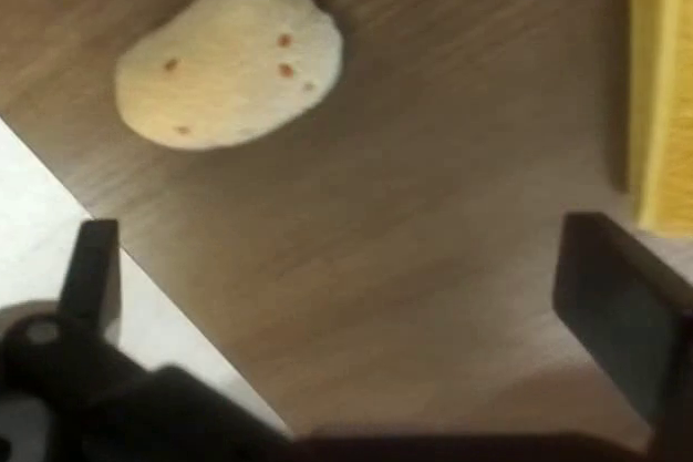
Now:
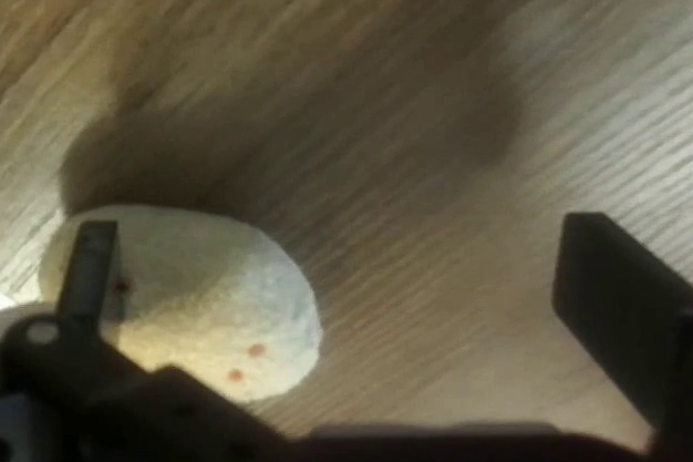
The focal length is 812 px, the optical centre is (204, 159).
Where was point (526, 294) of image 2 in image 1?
[388, 191]
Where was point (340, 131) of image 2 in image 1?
hidden
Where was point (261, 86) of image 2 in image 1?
out of view
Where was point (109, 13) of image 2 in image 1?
out of view
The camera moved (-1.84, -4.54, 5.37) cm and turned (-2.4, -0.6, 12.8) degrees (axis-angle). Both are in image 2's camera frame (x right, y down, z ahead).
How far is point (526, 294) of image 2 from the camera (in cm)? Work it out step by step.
In image 1: (388, 191)
Lens distortion: small
With the camera's turn undone = (388, 191) rotated by (2.4, 0.6, -12.8) degrees = (396, 115)
Parallax in y = 115 - 294 = -179 px
Pixels from centre = 115 - 159 = -44 px
Depth = (focal length × move down - pixels from centre × move ahead) / parallax = (812 × (-4.54) - (-44) × 5.37) / (-179) = (-3686.48 - (-236.28)) / (-179) = -3450.2 / (-179) = 19.3 cm
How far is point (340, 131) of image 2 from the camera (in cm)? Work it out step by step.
In image 1: hidden, so can't triangulate
Depth ≈ 17.0 cm
